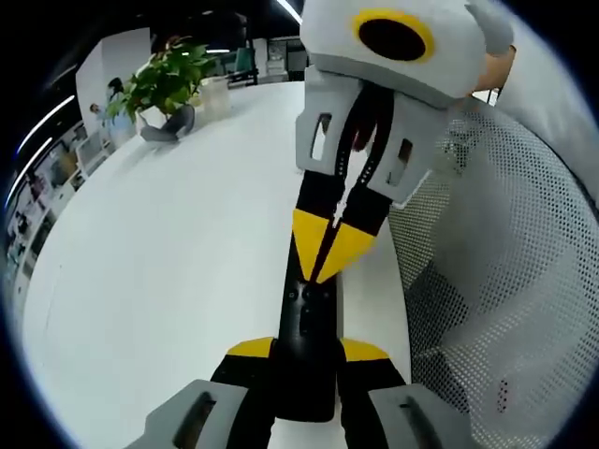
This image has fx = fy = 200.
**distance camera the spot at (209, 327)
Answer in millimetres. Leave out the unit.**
130

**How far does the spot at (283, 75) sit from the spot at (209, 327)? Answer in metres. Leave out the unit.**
6.169

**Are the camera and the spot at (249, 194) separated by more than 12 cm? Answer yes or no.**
yes

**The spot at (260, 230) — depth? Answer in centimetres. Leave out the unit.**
19.0

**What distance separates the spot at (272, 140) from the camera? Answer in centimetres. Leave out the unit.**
32.3

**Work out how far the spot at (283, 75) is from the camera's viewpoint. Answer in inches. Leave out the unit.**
157.7

